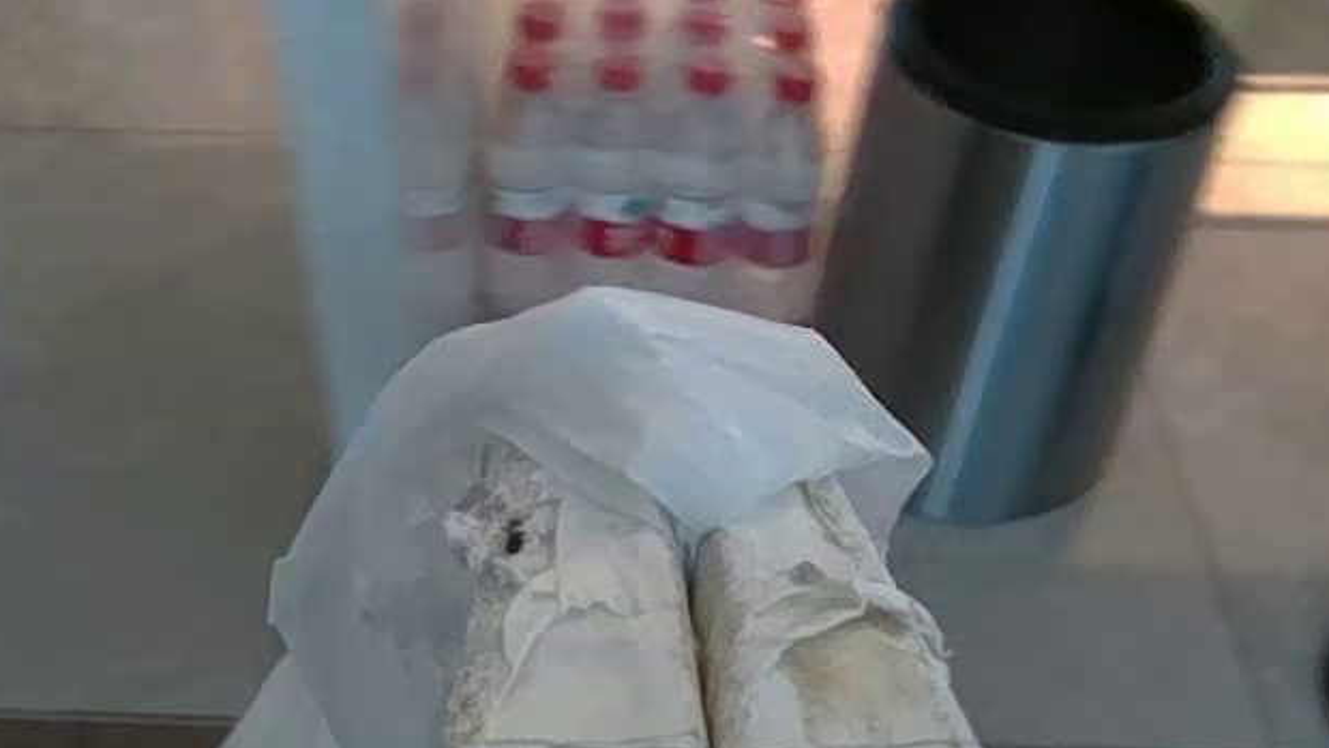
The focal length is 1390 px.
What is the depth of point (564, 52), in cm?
102.1
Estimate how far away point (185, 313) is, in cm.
114.0
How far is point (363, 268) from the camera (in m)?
0.624
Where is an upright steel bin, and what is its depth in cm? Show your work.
Location: (1019, 230)
Opposite edges: (848, 185), (1164, 292)
Size in pixels = sqrt((1164 - 848)^2 + (292 - 185)^2) = 334 px
Physical size ≈ 20.8 cm
Distance = focal length * physical size / size in pixels = 1390 * 20.8 / 334 = 86.6 cm
